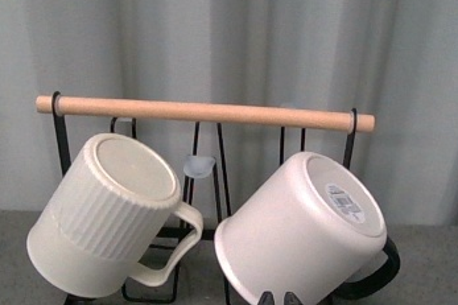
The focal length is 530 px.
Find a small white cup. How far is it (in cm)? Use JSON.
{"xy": [310, 226], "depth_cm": 32.9}
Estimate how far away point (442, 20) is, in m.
0.483
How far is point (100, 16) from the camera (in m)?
0.475
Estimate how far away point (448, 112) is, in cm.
51.9
